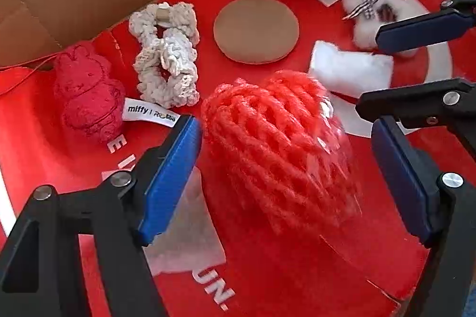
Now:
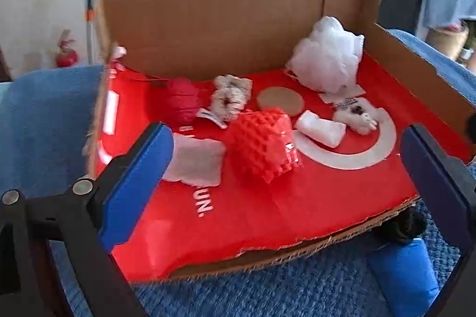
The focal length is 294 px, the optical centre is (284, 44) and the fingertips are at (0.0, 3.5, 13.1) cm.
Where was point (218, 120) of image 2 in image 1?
[164, 112]
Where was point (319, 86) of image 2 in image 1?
out of view
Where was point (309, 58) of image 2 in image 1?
out of view
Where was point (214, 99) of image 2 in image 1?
[141, 70]
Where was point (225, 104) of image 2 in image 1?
[165, 78]
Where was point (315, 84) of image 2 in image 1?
out of view
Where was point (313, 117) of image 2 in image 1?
[331, 52]
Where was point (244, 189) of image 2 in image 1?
[263, 238]
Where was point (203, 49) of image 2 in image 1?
out of view
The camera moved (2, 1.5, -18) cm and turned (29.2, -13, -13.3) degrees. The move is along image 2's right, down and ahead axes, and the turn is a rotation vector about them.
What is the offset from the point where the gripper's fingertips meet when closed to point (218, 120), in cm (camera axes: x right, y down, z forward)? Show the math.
In image 1: (164, 112)
Lens distortion: large, but it mostly cancels out here
Corrected for the turn = (164, 112) rotated by (-29.2, 13, 13.3) degrees = (183, 262)
Parallax in y = 262 - 120 = 142 px
Pixels from centre = 262 - 44 = 218 px
Depth = (focal length · move down - pixels from centre · move ahead) / parallax = (294 · 1.5 - 218 · (-18)) / 142 = (441 - (-3924)) / 142 = 4365 / 142 = 30.7 cm
Right of the camera ≈ -7.1 cm
Down from the camera ≈ 8.3 cm
From the fingertips = (right, down, depth) - fingertips = (-7.1, 8.3, 30.7) - (0.0, 3.5, 13.1) = (-7.1, 4.8, 17.6) cm
Between the fingers? no
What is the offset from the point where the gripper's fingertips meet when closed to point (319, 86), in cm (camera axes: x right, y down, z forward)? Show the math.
In image 1: out of view, so can't triangulate
Estimated depth ≈ 36.6 cm
Right of the camera = (x - centre x) · depth / focal length = (319 - 284) · 36.6 / 294 = 4.4 cm
Down from the camera = (y - centre y) · depth / focal length = (86 - 44) · 36.6 / 294 = 5.2 cm
From the fingertips = (right, down, depth) - fingertips = (4.4, 5.2, 36.6) - (0.0, 3.5, 13.1) = (4.4, 1.7, 23.5) cm
Between the fingers? no
